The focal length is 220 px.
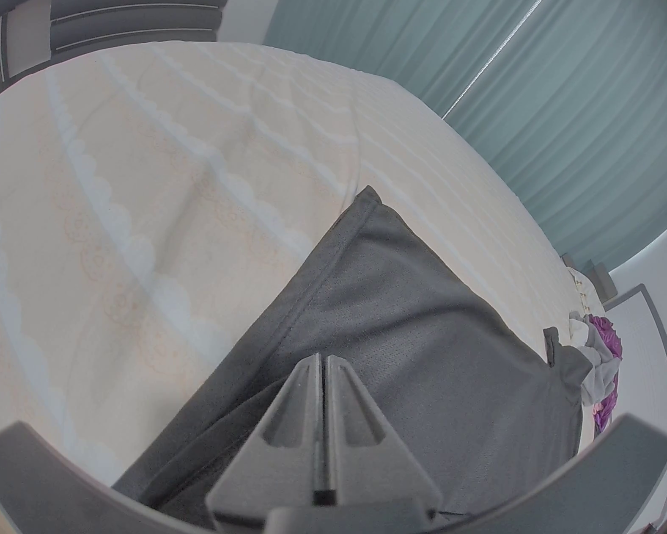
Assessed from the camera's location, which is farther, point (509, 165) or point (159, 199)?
point (509, 165)

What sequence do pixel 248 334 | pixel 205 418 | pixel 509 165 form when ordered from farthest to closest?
pixel 509 165 → pixel 248 334 → pixel 205 418

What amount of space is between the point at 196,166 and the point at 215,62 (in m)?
0.249

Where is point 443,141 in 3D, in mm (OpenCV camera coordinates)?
(327, -360, 542)

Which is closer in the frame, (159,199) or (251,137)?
(159,199)

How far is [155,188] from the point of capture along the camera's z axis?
104 millimetres

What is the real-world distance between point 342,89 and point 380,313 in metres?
0.432

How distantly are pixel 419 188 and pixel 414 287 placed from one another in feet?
0.539

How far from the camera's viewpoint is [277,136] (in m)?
0.181

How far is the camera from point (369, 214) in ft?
0.546

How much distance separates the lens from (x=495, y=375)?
16.2 centimetres

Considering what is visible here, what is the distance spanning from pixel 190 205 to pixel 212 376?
0.310 feet

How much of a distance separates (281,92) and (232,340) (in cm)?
30.4

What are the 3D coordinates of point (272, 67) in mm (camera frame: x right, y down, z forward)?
(-101, -336, 275)

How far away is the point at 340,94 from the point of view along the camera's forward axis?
0.323m

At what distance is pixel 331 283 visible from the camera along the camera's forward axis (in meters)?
0.127

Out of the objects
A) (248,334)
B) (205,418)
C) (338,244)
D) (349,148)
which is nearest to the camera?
(205,418)

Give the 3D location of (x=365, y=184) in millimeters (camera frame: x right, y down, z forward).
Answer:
(32, -79, 202)

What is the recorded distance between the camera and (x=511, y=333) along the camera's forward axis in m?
0.192

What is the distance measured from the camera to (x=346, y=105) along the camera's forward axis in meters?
0.300

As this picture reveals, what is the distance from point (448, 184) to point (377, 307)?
30.8 cm

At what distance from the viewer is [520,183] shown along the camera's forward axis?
106.2 centimetres

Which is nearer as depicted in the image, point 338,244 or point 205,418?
point 205,418
